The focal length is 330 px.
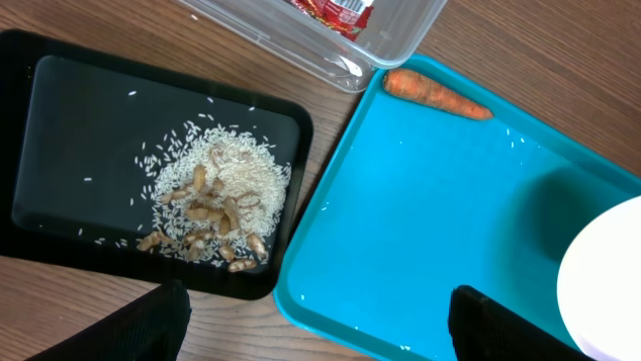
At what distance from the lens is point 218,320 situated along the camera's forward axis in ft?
1.127

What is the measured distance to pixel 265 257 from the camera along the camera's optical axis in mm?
337

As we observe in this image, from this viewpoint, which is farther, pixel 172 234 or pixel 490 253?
pixel 490 253

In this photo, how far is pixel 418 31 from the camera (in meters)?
0.230

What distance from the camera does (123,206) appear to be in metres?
0.317

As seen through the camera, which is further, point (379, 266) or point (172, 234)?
point (379, 266)

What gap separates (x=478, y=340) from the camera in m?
0.079

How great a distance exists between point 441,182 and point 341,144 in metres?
0.119

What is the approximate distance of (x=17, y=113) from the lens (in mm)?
294

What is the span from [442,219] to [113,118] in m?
0.346

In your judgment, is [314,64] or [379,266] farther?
[379,266]

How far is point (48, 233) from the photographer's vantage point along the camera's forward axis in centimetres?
31.3

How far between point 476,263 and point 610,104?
0.765 ft

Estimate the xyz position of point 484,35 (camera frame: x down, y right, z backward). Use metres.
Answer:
(-0.151, 0.171, -0.341)

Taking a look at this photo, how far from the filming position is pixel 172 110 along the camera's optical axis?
1.023 feet

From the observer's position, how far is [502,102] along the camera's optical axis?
33.4 cm

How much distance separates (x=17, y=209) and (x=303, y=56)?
308mm

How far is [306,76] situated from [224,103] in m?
0.084

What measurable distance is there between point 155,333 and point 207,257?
267 millimetres

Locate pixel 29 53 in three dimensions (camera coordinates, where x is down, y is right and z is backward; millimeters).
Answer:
(-113, -257, -289)

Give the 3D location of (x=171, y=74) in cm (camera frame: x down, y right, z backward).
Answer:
(-9.7, -13.6, -30.0)
